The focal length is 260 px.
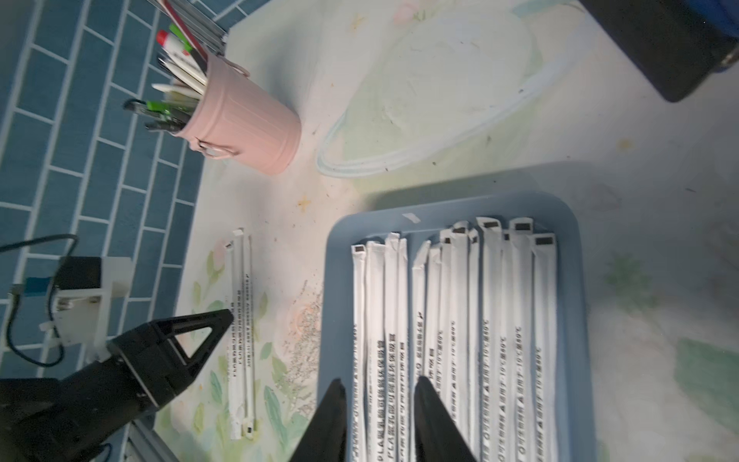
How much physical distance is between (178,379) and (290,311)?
0.395 ft

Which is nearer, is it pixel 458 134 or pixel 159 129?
pixel 458 134

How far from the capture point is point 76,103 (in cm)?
41.4

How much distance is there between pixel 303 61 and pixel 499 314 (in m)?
0.393

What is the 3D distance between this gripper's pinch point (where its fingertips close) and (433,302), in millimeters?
127

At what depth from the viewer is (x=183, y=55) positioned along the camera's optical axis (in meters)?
0.258

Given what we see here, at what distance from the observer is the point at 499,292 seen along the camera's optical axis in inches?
7.45

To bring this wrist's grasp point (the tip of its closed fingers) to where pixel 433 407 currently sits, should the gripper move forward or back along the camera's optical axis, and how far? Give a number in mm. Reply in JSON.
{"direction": "back", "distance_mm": 18}

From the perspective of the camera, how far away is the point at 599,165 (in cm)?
17.7

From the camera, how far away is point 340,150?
30.9cm

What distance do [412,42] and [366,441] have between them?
364mm

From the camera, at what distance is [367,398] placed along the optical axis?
0.232 m

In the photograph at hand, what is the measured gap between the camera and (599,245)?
0.171m

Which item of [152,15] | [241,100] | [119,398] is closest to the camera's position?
[119,398]

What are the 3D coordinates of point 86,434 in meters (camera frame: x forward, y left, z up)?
(0.180, 0.199, -0.126)

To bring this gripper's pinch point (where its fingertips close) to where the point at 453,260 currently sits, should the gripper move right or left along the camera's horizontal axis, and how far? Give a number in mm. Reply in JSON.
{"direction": "right", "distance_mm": 64}

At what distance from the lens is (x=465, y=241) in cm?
20.5

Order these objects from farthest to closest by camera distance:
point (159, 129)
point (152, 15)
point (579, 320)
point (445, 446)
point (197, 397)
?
point (152, 15) → point (197, 397) → point (159, 129) → point (579, 320) → point (445, 446)

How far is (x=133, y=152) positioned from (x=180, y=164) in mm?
74

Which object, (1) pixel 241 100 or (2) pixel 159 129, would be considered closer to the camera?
(2) pixel 159 129

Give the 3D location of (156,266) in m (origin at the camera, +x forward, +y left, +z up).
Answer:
(0.519, 0.432, -0.051)

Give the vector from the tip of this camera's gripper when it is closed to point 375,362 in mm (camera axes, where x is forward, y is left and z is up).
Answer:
(134, -3, -50)

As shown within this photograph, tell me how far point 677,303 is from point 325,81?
0.382 meters

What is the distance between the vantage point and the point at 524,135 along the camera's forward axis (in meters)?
0.204

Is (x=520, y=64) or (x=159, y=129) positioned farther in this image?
(x=159, y=129)

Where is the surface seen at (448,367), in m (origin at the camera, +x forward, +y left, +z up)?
(0.199, -0.059, -0.092)

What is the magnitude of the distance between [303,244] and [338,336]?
123mm
